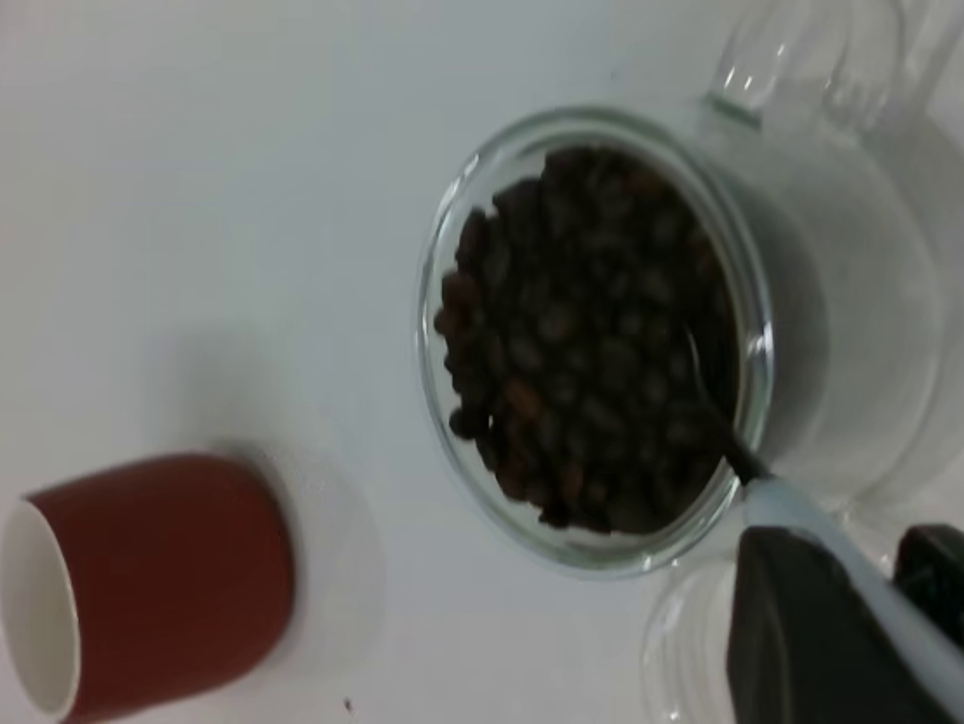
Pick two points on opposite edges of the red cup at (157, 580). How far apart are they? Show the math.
Physical size ≈ 11.0 cm
Endpoints: (4, 625), (288, 542)
Size in the image = √((288 - 4)² + (625 - 542)²) = 296 px
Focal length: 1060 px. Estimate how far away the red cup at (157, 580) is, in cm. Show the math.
Depth = focal length · physical size / size in the image = 1060 · 11.0 / 296 = 39.4 cm
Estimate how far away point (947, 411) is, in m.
0.226
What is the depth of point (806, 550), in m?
0.115
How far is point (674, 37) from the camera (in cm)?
26.9
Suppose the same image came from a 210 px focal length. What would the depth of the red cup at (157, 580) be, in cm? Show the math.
Depth = focal length · physical size / size in the image = 210 · 11.0 / 296 = 7.8 cm
